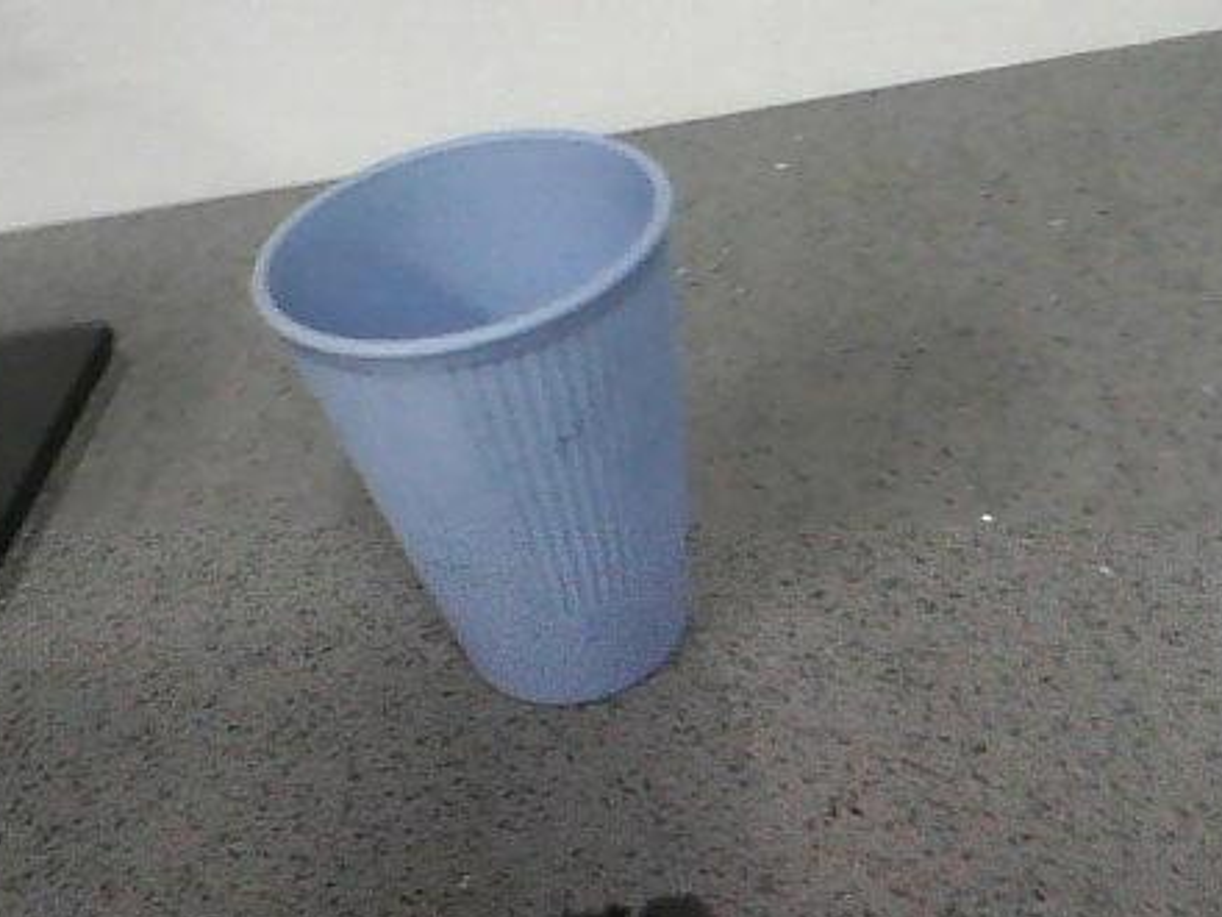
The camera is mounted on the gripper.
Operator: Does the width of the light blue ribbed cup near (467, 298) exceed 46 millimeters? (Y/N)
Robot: Y
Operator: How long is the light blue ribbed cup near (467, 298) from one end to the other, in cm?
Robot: Best guess, 11.8 centimeters.
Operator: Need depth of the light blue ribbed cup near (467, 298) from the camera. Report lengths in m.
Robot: I'd estimate 0.308 meters.
